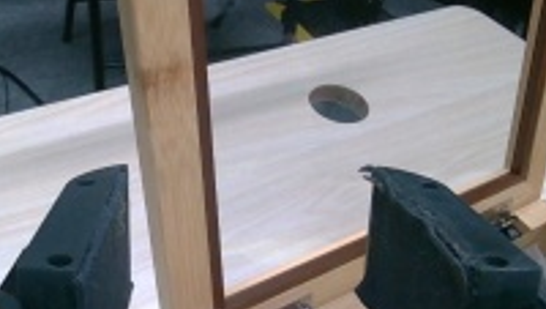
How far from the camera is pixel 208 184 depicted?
20.4 centimetres

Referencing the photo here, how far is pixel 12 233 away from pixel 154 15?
23.0cm

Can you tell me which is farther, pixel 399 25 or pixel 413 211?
pixel 399 25

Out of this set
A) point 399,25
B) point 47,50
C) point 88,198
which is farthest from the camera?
point 47,50

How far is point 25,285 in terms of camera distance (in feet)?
0.228

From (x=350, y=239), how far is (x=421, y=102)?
6.8cm

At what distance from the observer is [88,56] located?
5.023ft

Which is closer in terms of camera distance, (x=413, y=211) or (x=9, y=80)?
(x=413, y=211)

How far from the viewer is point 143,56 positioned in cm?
17.2

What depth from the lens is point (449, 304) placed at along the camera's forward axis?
0.277ft

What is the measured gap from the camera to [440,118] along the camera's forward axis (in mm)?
284

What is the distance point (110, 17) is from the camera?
1.682 meters

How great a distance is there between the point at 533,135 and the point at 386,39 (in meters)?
0.120

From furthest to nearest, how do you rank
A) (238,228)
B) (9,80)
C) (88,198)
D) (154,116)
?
(9,80)
(238,228)
(154,116)
(88,198)

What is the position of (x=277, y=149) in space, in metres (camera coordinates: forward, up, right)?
(0.225, 0.002, 0.001)

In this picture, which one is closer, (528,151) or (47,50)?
(528,151)

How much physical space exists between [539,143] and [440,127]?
0.234 feet

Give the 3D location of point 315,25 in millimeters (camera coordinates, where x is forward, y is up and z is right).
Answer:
(218, 46, 14)

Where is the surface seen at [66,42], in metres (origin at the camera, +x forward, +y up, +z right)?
(1.560, 0.302, -0.556)

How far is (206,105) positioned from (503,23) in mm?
164

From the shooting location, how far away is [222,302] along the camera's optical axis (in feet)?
0.750

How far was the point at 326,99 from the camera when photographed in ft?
0.769

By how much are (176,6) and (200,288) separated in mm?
103
